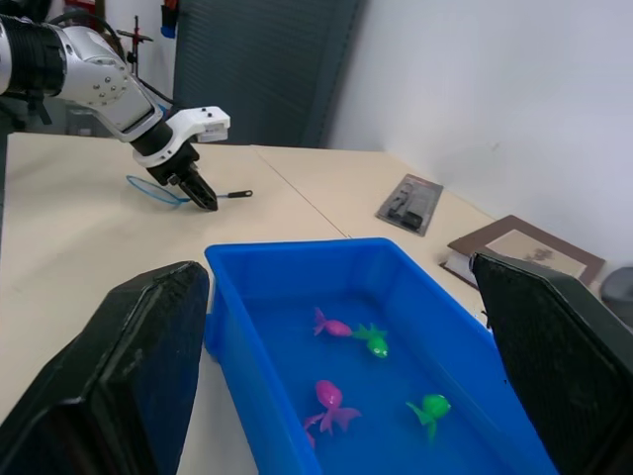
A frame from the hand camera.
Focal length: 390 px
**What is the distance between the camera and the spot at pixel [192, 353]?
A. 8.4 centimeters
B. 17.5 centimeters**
A. 8.4 centimeters

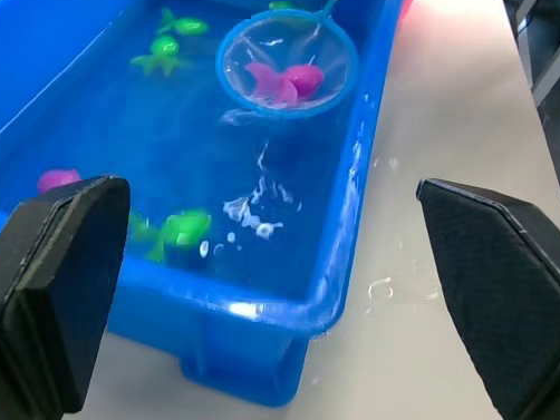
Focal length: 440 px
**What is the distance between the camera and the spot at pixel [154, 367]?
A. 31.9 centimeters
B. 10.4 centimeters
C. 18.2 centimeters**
C. 18.2 centimeters

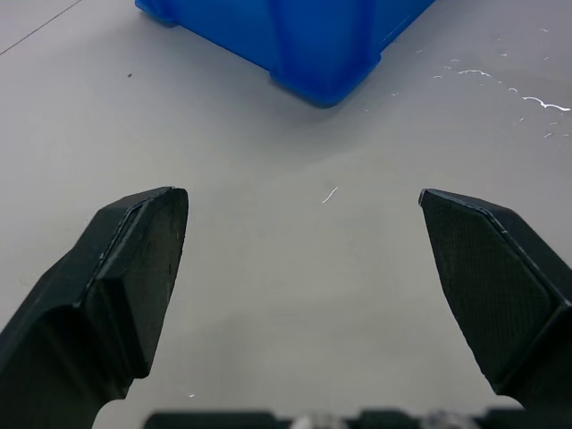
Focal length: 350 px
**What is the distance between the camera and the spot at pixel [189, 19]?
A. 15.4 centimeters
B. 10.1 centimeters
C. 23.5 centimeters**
C. 23.5 centimeters

